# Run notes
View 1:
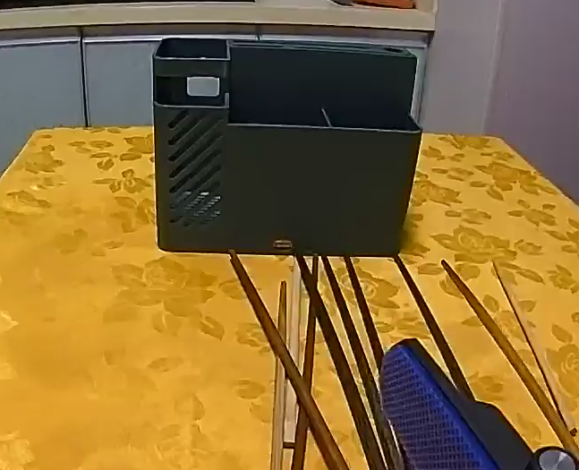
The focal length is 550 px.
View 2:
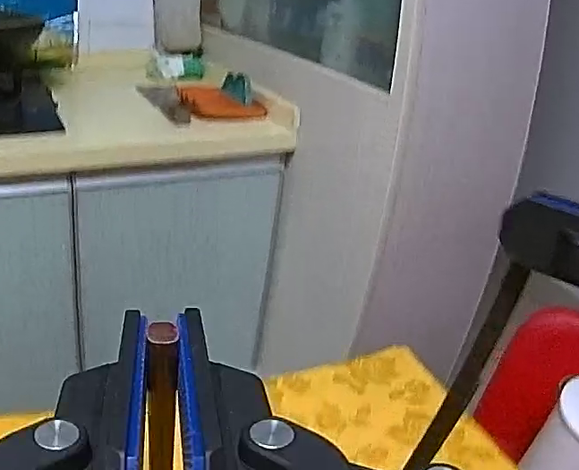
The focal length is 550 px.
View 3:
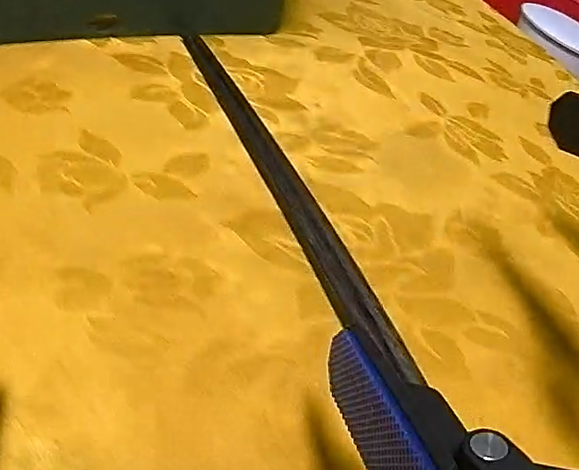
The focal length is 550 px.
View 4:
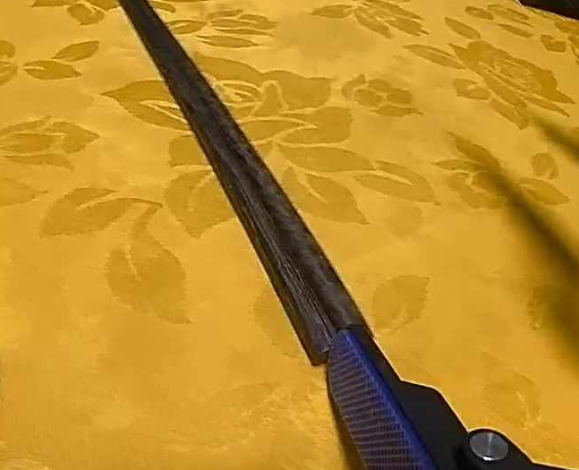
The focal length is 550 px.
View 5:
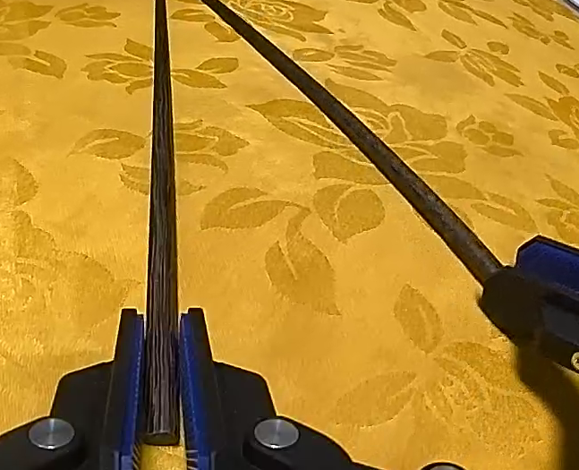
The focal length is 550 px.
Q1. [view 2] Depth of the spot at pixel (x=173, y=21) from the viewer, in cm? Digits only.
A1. 120.6

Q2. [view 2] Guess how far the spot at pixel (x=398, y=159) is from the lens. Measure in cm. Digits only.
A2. 75.2

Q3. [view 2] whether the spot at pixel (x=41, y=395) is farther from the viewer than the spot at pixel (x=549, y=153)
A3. no

